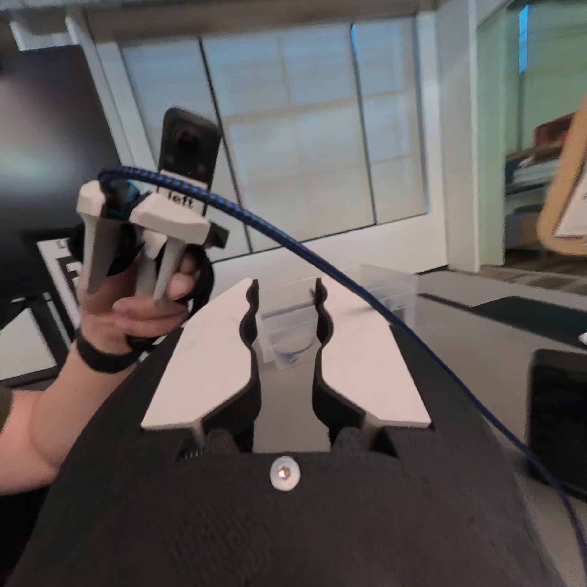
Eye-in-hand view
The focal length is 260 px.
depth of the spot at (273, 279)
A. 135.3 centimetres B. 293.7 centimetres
B.
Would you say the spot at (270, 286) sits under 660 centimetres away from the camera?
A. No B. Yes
B.
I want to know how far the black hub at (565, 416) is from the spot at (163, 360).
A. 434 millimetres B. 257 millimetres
B.
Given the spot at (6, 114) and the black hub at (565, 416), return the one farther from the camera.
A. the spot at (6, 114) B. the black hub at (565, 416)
A.
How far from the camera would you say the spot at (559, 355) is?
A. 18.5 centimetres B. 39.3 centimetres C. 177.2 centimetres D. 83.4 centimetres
A.
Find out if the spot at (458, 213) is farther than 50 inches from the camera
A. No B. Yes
B.
